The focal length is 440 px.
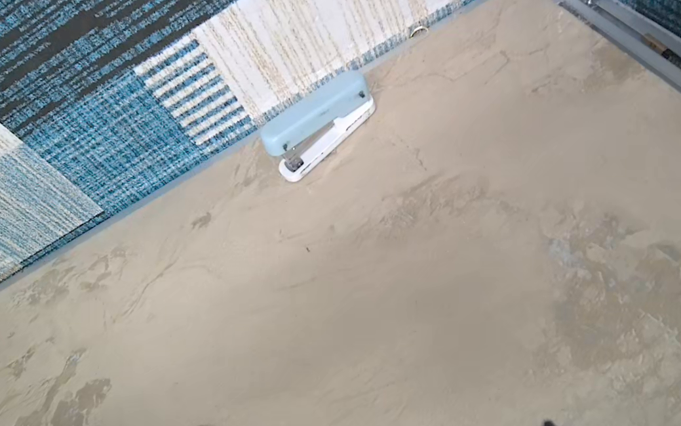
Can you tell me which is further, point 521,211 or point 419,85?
point 419,85

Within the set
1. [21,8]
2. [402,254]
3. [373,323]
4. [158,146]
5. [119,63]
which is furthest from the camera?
[158,146]

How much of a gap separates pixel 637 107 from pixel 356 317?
0.235 meters

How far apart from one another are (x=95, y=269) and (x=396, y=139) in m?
0.342

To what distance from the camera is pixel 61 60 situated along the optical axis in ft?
1.360

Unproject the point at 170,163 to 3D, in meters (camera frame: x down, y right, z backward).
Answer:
(-0.056, -0.204, -0.521)

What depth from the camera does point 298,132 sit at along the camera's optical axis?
38.7cm

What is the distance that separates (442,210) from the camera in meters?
0.330

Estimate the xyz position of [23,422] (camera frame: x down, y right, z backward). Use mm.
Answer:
(173, -283, -383)

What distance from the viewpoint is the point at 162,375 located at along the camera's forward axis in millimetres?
349

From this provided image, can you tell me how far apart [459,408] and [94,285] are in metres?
0.379

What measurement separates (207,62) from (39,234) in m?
0.300

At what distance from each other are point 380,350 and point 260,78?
0.314 metres

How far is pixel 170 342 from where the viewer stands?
366 mm

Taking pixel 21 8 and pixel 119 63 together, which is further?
pixel 119 63

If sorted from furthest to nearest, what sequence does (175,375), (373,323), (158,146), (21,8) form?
(158,146) > (21,8) > (175,375) > (373,323)

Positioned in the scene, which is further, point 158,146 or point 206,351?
point 158,146

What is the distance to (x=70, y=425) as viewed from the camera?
35.9cm

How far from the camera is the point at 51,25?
0.393 m

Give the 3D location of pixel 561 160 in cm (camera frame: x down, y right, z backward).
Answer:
(-3.4, 15.3, -31.3)

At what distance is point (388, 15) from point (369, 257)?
0.265 metres

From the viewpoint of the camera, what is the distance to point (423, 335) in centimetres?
28.4

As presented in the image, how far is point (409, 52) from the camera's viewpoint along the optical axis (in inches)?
17.66
